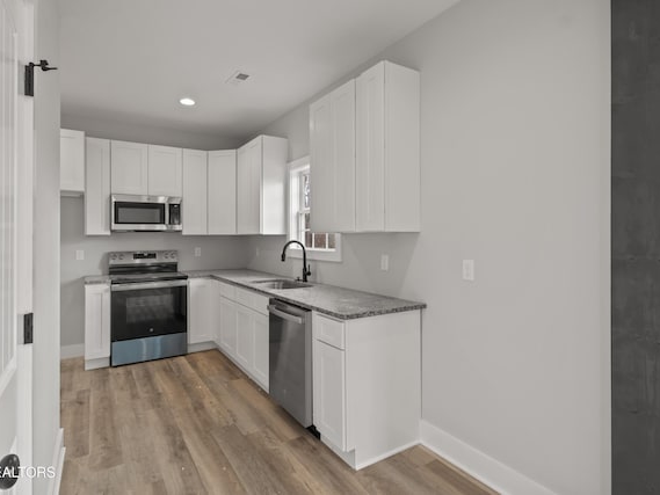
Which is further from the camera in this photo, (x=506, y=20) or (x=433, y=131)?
(x=433, y=131)

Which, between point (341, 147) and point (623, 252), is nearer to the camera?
point (623, 252)

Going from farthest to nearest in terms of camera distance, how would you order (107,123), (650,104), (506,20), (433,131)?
(107,123)
(433,131)
(506,20)
(650,104)

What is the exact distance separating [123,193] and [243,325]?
2108 millimetres

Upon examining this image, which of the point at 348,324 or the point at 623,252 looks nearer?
the point at 623,252

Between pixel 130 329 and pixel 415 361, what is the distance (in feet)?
10.0

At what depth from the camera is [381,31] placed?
2646mm

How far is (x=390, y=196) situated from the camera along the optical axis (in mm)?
2492

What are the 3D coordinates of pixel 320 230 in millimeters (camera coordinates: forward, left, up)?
(3093, 77, 141)

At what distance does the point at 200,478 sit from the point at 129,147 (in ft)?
11.8

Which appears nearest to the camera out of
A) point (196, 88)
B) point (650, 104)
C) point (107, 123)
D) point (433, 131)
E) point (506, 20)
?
point (650, 104)

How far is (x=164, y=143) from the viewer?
16.1 ft

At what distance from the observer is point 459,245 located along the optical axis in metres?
2.34

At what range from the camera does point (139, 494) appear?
201cm

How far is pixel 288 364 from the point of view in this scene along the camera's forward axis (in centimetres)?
280

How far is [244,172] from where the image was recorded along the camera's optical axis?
183 inches

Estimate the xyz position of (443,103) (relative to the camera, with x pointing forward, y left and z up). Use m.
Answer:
(2.45, -0.72, 0.92)

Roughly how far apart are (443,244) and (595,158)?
94 centimetres

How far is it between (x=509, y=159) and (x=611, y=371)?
43.7 inches

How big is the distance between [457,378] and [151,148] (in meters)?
4.07

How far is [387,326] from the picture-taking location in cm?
244

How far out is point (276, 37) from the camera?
2693mm

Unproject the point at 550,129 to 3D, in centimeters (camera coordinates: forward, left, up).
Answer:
(189, -108, 58)
